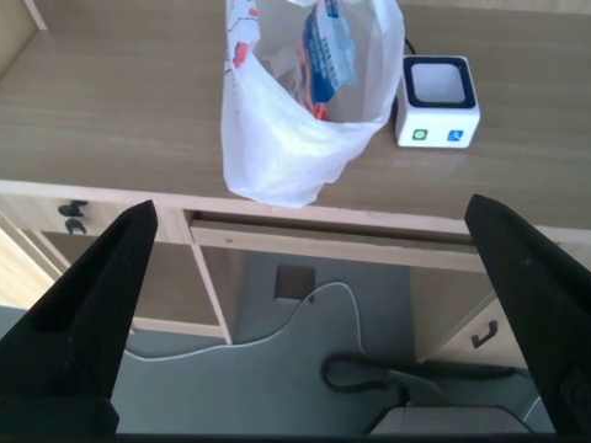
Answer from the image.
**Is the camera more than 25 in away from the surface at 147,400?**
Yes.

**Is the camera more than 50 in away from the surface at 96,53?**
No.

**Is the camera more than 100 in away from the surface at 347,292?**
No.

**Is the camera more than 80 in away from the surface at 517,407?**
No.

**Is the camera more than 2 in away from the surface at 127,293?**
Yes.

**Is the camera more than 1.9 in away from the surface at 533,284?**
Yes.

